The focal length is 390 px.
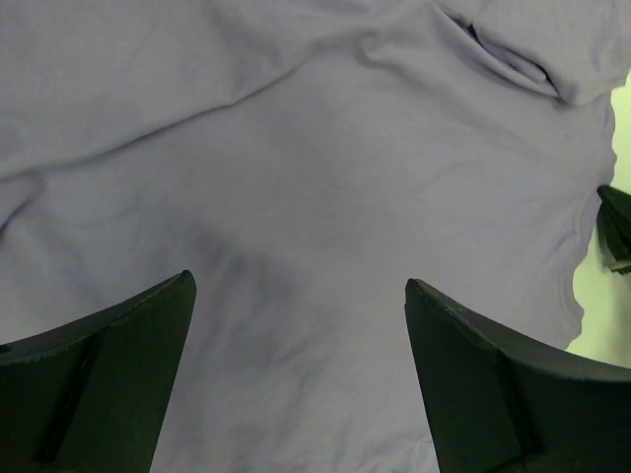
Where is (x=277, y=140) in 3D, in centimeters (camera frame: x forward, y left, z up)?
(25.9, 2.4, 6.6)

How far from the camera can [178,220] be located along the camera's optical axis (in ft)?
0.780

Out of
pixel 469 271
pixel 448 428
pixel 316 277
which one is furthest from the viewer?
pixel 469 271

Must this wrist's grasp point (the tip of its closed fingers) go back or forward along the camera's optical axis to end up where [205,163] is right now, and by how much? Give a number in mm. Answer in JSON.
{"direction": "forward", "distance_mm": 91}

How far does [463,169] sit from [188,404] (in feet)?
0.939

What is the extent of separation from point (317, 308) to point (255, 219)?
8.4 centimetres

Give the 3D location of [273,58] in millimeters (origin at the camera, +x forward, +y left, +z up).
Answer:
(250, 26, 117)

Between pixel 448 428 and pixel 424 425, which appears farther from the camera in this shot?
pixel 424 425

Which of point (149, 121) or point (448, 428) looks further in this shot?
point (149, 121)

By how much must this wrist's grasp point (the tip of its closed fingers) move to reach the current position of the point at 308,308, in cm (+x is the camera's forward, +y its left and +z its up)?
(13.7, -0.2, -3.4)

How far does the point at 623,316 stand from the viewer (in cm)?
49.7

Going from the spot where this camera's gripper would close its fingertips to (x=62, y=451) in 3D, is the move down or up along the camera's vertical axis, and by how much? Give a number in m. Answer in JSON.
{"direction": "down", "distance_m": 0.024}

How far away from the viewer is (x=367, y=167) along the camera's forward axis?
0.959ft

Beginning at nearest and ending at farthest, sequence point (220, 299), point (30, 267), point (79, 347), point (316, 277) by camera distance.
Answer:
1. point (79, 347)
2. point (30, 267)
3. point (220, 299)
4. point (316, 277)

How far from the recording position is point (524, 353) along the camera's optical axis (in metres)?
0.078

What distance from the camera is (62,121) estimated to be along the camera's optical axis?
20.4cm

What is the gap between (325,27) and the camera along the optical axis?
26.2 centimetres

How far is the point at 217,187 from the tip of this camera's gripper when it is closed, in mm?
122

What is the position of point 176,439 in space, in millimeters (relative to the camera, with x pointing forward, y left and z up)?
(257, 92, -134)

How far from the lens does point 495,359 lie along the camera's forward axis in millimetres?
76

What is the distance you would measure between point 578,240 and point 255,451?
401 mm

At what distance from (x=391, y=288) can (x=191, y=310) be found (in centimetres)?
20.4

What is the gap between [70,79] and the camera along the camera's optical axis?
0.665 feet

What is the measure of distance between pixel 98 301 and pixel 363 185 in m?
0.194

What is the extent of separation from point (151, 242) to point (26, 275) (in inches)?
2.58

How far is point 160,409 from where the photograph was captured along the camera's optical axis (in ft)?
0.391

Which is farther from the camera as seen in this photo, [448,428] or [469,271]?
[469,271]
